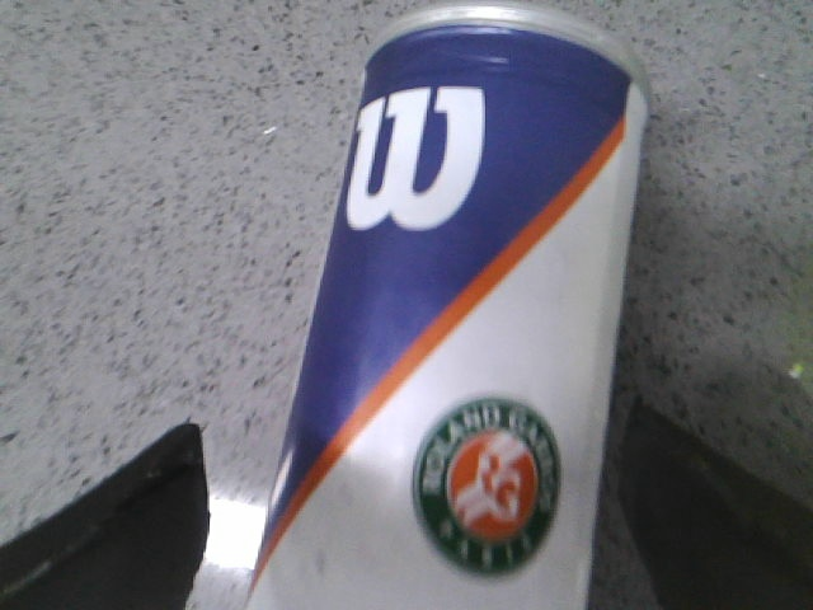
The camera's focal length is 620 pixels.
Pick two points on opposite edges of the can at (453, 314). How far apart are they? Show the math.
Actual size ≈ 6.4 cm
Opposite edges: (318, 298), (615, 335)
Size in the image = √((615 - 318)² + (335 - 298)²) = 299 px
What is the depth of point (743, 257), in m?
0.186
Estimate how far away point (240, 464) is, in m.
0.192
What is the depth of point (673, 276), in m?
0.188
